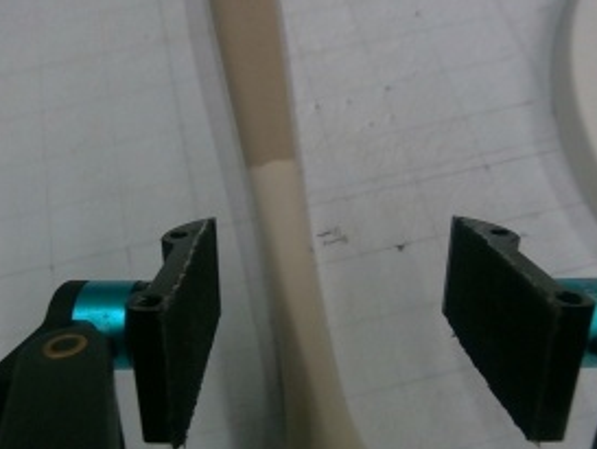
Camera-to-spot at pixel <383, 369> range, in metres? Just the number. 0.134
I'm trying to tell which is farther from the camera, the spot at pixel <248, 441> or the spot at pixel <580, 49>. spot at pixel <580, 49>
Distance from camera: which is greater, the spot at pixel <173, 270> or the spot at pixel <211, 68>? spot at pixel <211, 68>
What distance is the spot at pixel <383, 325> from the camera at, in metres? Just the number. 0.139
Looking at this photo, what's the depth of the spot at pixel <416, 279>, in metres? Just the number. 0.144
